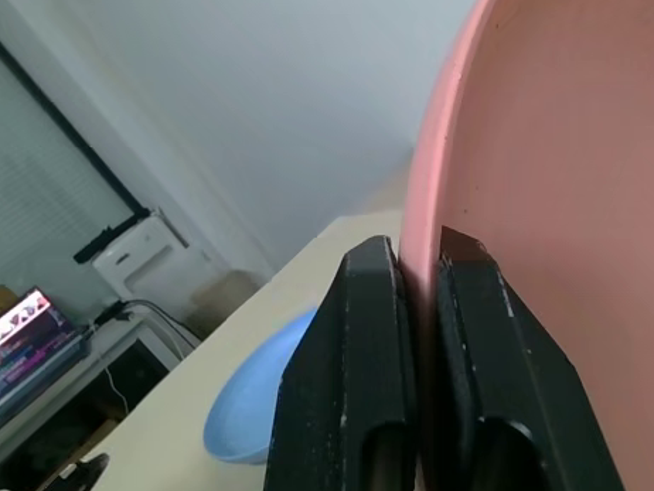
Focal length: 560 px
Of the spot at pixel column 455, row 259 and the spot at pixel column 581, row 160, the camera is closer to the spot at pixel column 455, row 259.
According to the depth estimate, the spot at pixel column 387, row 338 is 6.7 cm from the camera.
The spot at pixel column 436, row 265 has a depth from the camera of 7.6 cm.
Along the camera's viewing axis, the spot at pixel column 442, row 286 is 7.4 cm out.
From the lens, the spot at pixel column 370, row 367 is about 6.4 cm away.
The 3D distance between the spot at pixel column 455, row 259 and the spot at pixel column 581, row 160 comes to 7.7 cm.
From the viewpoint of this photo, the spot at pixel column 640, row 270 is 14.3 cm away.
